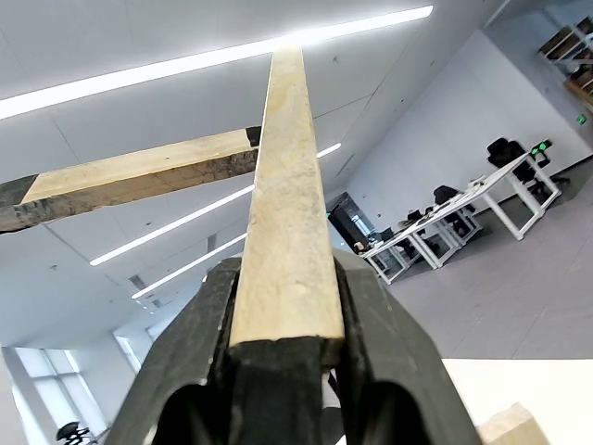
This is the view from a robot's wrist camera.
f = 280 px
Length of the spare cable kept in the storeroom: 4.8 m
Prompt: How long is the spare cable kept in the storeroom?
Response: The spare cable is 4.8 m long.

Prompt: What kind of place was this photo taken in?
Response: It looks like a large, bright office or workroom with white walls and a grey floor.

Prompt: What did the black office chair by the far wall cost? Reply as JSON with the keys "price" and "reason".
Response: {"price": null, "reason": "A photo can't show what the chair cost."}

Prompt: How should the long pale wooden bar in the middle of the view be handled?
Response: Grip it firmly around its sides and keep it level, so that its ends don't knock into anything nearby.

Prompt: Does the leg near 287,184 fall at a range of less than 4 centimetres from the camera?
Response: No

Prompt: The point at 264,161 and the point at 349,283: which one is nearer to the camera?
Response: The point at 349,283

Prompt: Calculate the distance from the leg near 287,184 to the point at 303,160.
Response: Approximately 1.4 centimetres

